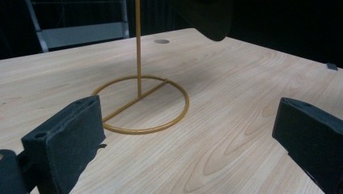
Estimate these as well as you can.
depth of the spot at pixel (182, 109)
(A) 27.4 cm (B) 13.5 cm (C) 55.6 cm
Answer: (A)
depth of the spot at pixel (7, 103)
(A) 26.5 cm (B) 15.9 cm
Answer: (A)
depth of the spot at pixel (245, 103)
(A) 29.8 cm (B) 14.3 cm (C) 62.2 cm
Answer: (A)
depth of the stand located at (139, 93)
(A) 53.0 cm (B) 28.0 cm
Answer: (B)
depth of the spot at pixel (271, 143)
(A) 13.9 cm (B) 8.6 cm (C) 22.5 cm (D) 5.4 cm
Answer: (C)
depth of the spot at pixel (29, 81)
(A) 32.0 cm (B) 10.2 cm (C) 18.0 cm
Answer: (A)
